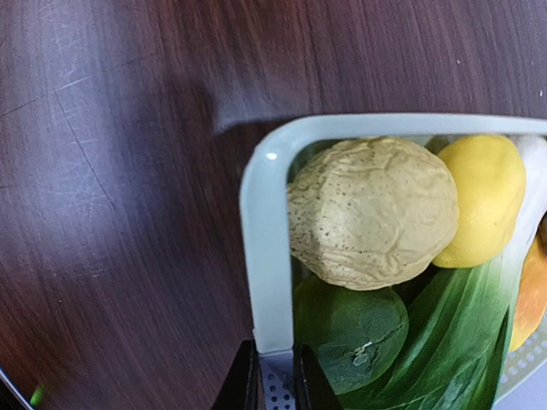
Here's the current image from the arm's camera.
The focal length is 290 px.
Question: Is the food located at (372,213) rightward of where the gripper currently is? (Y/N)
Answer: Y.

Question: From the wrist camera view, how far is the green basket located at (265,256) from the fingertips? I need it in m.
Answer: Around 0.047 m.

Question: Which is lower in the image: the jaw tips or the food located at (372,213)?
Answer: The jaw tips.

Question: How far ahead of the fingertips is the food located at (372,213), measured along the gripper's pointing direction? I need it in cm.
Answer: Around 2.6 cm.

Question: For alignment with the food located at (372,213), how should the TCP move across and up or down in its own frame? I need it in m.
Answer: Right by 0.031 m; up by 0.044 m.

